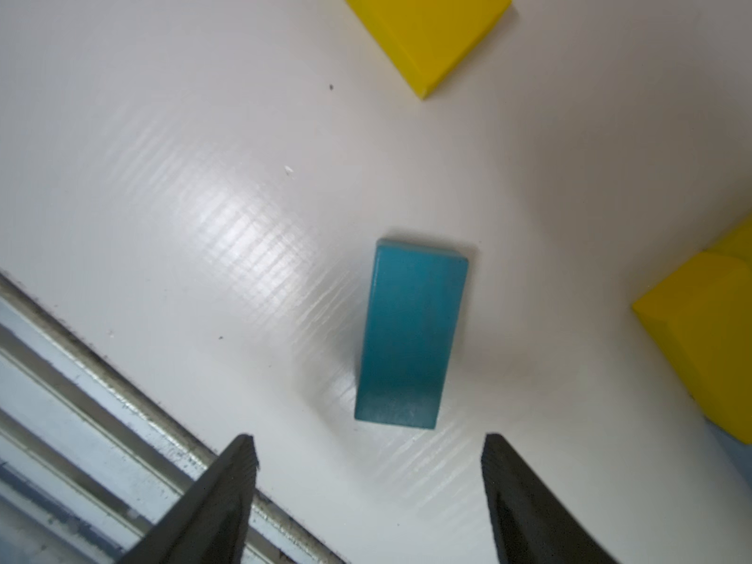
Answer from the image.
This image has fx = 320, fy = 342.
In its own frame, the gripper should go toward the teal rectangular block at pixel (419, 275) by 1.8 cm right and 4.2 cm up.
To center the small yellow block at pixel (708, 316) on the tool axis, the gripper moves 11.1 cm right and 3.2 cm up.
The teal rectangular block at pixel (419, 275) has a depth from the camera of 10.5 cm.
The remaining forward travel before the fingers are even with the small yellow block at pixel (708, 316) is 2.5 cm.
